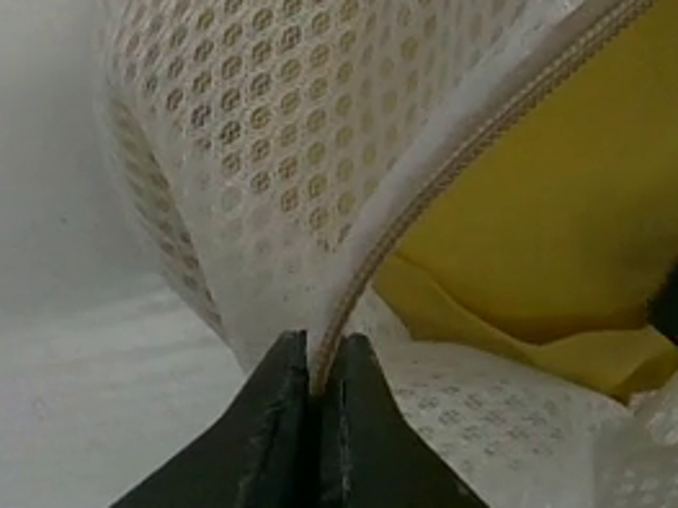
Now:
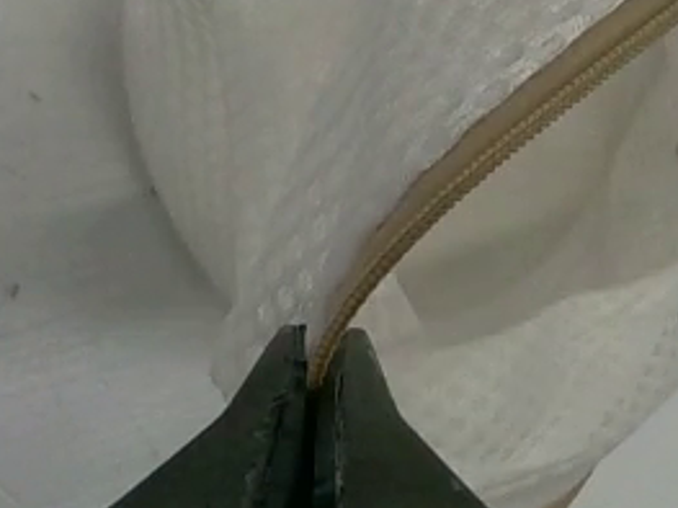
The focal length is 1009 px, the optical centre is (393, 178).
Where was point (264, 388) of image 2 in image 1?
on the gripper
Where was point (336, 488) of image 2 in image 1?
on the gripper
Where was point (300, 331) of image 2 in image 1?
on the gripper
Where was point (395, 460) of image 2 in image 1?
on the gripper
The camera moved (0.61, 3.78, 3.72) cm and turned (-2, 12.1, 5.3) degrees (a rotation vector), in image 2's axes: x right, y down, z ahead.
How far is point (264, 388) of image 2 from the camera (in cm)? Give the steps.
Same point in image 1: it moves with the camera, so can't triangulate
Estimated depth ~ 11.7 cm
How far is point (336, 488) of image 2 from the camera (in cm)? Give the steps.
Same point in image 1: it moves with the camera, so can't triangulate
Estimated depth ~ 8.7 cm
